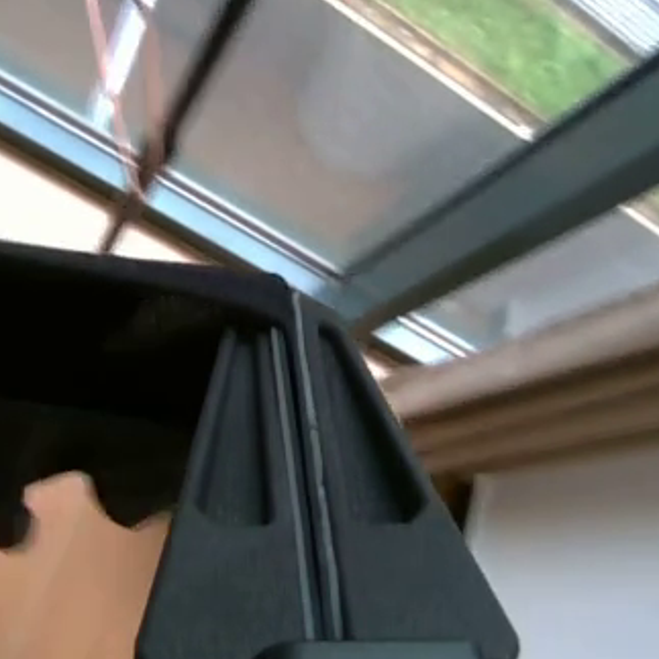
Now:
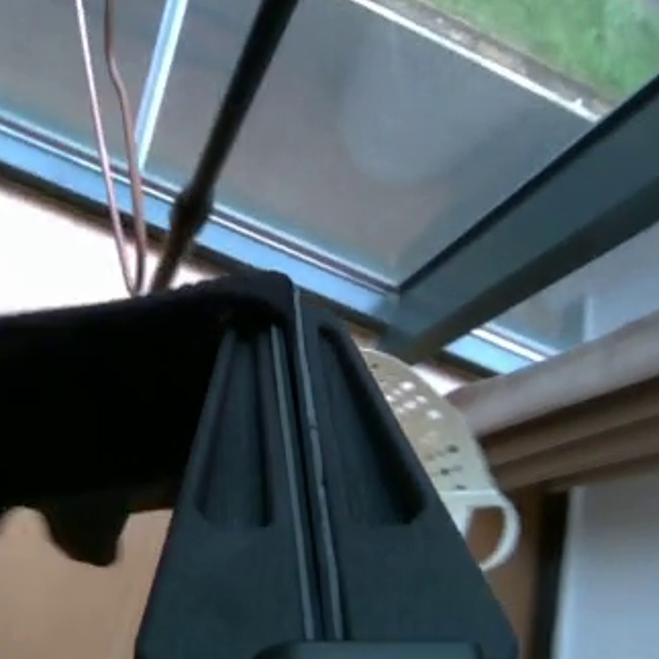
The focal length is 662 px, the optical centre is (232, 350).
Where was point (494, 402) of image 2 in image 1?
[415, 390]
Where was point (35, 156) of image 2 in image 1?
out of view
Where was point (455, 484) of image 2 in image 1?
hidden
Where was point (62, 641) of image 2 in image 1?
out of view
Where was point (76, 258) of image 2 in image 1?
[29, 211]
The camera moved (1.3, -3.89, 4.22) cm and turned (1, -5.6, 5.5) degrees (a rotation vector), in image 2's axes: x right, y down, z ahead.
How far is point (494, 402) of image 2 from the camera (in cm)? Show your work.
In image 1: (415, 390)
Lens distortion: small
With the camera's turn undone = (415, 390) rotated by (-1, 5.6, -5.5) degrees = (491, 382)
Disparity in y = 382 - 402 = -20 px
Pixels from centre = 382 - 350 = 32 px
Depth = (focal length · move down - pixels from centre · move ahead) / disparity = (662 · (-3.89) - 32 · 4.22) / (-20) = (-2575.18 - 135.04) / (-20) = -2710.22 / (-20) = 135.5 cm
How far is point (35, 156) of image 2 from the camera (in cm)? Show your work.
In image 1: out of view, so can't triangulate
Estimated depth ≈ 144.1 cm
